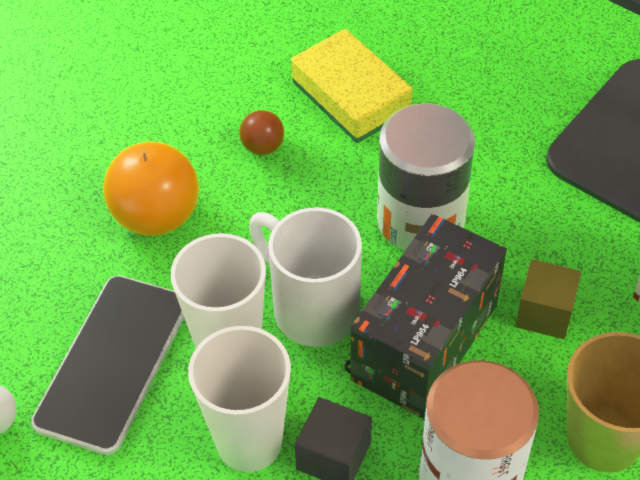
1. How wide must the gripper open to fit around the ball at (261, 132), in millimeters? A rough figure will do.
about 38 mm
2. At what distance from the camera does the mug at (312, 256) appear, in millimeters? A rough figure will do.
about 983 mm
3. I'm curious how wide the cup at (219, 284) is. In millimeters, please. A rough figure will do.
about 65 mm
4. what depth is the cup at (219, 284) at
In millimeters, please. A rough figure will do.
about 933 mm
5. Find the true width of the mug at (312, 256). In millimeters, please. A rough figure will do.
about 68 mm
